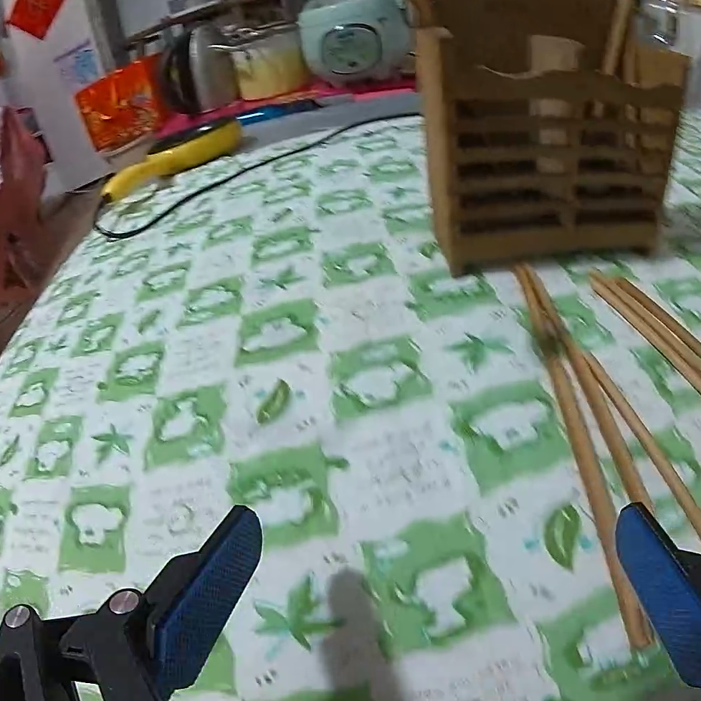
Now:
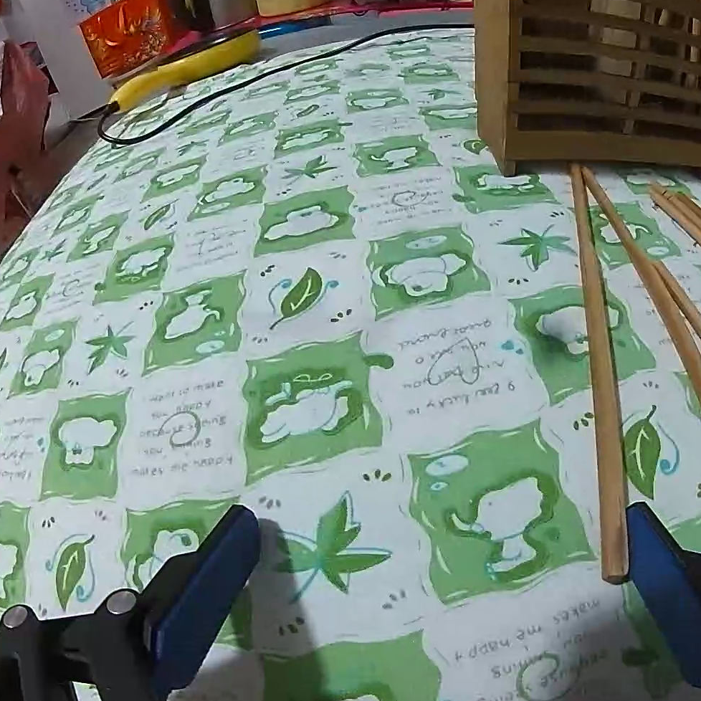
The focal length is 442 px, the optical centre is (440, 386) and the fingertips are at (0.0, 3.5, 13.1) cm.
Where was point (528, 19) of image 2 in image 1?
[464, 133]
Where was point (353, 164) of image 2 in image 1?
[319, 274]
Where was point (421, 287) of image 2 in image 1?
[373, 395]
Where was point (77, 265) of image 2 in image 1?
[80, 362]
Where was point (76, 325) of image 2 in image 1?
[82, 420]
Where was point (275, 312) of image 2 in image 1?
[252, 420]
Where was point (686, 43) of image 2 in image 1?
[621, 130]
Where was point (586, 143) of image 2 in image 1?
[529, 240]
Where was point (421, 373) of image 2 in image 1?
[371, 473]
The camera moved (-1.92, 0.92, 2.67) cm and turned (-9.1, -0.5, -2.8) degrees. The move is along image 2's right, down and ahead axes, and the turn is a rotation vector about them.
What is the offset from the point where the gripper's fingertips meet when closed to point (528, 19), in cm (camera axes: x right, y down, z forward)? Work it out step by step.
Match in image 1: (464, 133)
Lens distortion: too large to triangulate
Depth by eye ≈ 13.9 cm
Right of the camera ≈ 3.8 cm
Down from the camera ≈ -15.8 cm
Offset = (right, down, depth) − fingertips = (3.8, -15.8, 13.9) − (0.0, 3.5, 13.1) = (3.8, -19.3, 0.8) cm
Would closing now pinch that exact spot? no
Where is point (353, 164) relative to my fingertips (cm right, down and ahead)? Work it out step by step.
Match in image 1: (319, 274)
Lens distortion: too large to triangulate
Depth by eye ≈ 21.1 cm
Right of the camera ≈ -4.7 cm
Down from the camera ≈ -11.8 cm
Offset = (right, down, depth) − fingertips = (-4.7, -11.8, 21.1) − (0.0, 3.5, 13.1) = (-4.7, -15.3, 8.0) cm
Would closing now pinch that exact spot? no
